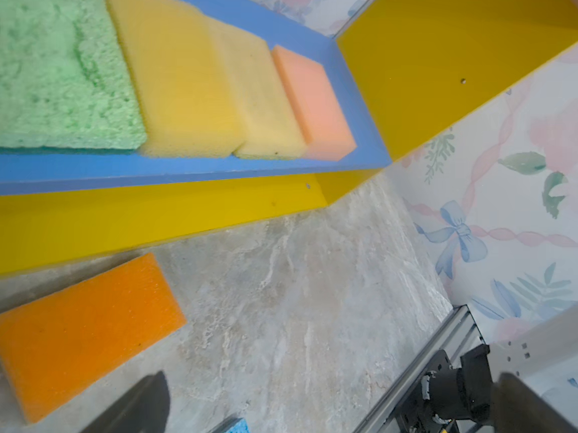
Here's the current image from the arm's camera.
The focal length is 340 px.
The correct sideways move for the gripper to avoid the orange sponge at (71, 335) is to the right.
Horizontal side of the fingertips where the pale yellow sponge at (181, 80) appears: left
The vertical direction in the image that takes the gripper toward the pale yellow sponge at (181, 80) is up.
In this shot, the vertical image direction of the pale yellow sponge at (181, 80) with respect to the orange sponge at (71, 335) is up.
